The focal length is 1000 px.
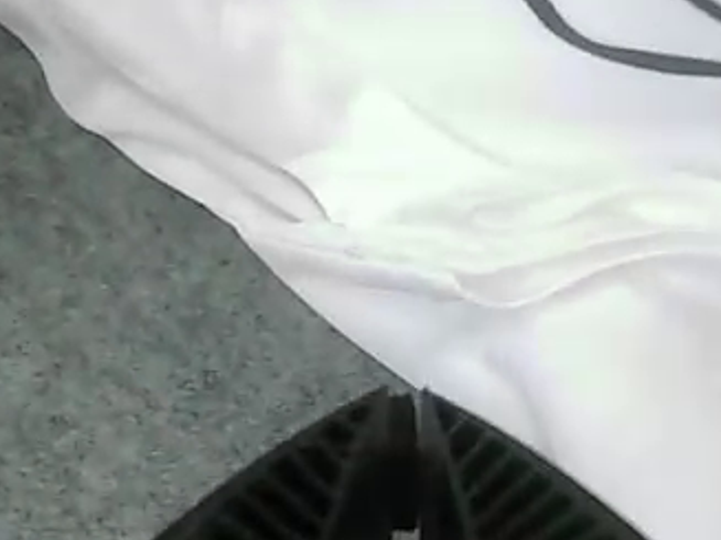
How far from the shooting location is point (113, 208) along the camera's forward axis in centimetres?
21.5

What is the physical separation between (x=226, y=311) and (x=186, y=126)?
1.65 inches

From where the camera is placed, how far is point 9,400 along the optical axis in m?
0.238

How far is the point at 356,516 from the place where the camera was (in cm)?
11.3

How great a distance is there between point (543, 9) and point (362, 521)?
0.112 m

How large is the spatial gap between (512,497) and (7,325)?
15.3 centimetres

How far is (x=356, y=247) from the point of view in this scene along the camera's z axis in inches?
7.90

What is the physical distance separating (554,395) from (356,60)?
7.9 centimetres

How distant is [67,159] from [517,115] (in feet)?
0.300

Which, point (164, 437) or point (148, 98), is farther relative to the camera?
point (164, 437)

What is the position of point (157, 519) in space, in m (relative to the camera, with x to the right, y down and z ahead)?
(-0.048, 0.060, 0.247)

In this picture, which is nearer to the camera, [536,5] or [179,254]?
[536,5]

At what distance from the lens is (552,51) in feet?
0.626

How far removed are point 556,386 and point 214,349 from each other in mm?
76

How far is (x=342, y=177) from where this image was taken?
0.200 metres

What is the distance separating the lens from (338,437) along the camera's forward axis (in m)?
0.122

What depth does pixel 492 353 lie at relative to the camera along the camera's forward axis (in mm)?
205

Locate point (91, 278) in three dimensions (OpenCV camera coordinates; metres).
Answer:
(-0.057, 0.002, 0.222)

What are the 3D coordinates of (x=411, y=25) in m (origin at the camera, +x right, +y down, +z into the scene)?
(0.010, -0.047, 0.193)

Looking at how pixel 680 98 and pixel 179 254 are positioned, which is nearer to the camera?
pixel 680 98

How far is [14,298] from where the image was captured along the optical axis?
0.743 feet
